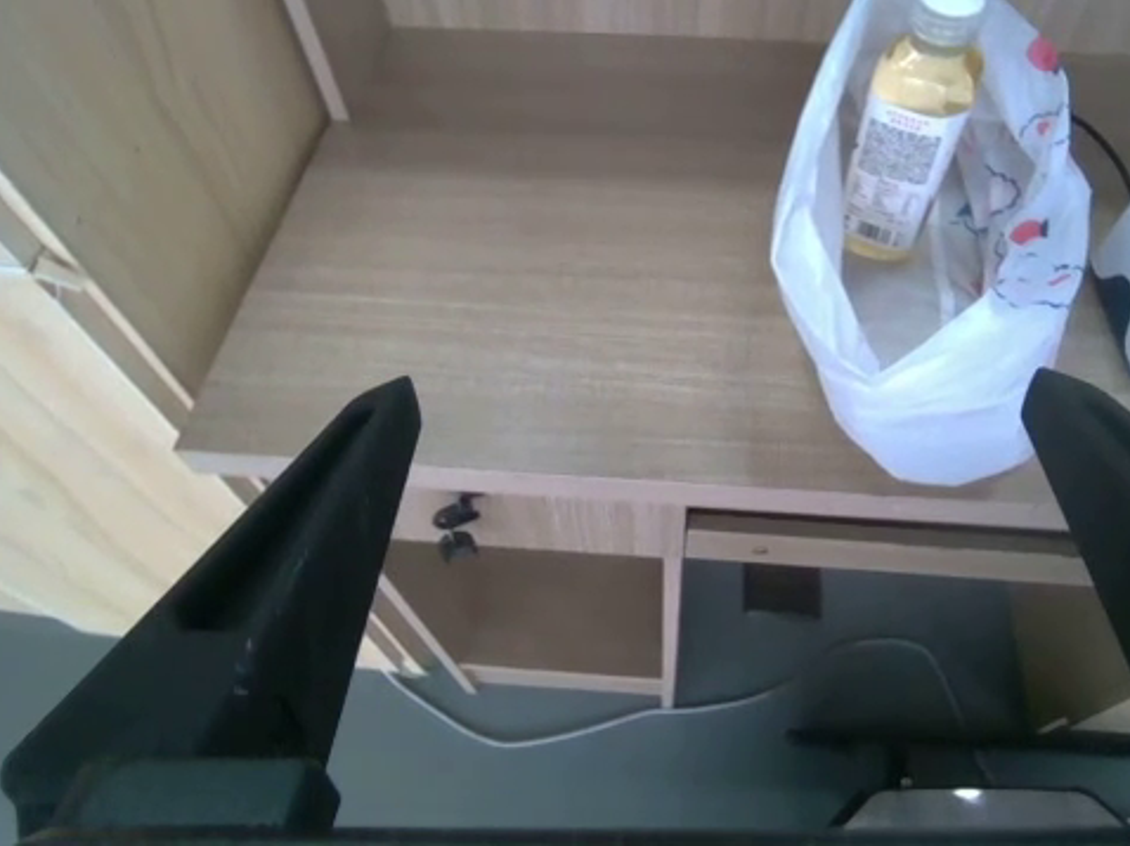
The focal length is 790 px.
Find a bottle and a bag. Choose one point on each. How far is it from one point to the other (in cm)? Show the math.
Bottle: pixel (920, 98), depth ≈ 46.2 cm
Bag: pixel (906, 324), depth ≈ 53.3 cm
Difference in the image plane ≈ 12.6 cm
Depth difference = 53.3 - 46.2 = 7.1 cm
Straight-line distance = sqrt(difference in the image plane^2 + depth difference^2) = sqrt(12.6^2 + 7.1^2) = 14.5 cm
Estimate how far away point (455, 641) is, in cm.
97.4
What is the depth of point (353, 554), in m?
0.10
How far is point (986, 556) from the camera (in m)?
0.55
